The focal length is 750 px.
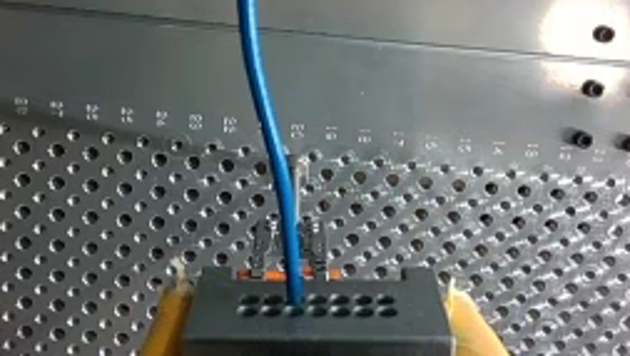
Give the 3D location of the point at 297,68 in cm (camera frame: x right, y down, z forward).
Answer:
(-1.0, -6.3, 43.1)

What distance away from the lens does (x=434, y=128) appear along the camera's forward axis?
0.443 m

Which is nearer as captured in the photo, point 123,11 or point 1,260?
point 123,11

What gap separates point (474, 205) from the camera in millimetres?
459

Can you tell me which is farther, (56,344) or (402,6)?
(56,344)

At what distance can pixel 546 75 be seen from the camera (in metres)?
0.436

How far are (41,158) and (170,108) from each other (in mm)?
83

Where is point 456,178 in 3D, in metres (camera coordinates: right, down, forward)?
(0.085, 0.000, 0.451)

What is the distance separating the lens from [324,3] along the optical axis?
1.385ft

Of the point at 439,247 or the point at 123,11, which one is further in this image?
the point at 439,247

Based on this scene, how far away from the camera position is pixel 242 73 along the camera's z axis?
0.431m

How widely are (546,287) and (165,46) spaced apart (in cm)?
27.5

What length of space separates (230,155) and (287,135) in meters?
0.036

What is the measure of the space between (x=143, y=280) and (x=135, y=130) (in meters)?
0.095

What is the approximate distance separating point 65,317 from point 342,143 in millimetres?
206

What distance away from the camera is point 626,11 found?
0.427m

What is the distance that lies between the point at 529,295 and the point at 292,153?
0.575ft

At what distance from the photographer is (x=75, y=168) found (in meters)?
0.448

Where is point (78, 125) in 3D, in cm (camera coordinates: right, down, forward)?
(-13.8, -3.0, 43.7)

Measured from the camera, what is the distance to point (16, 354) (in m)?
0.476

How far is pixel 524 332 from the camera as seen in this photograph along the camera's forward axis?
0.480 m
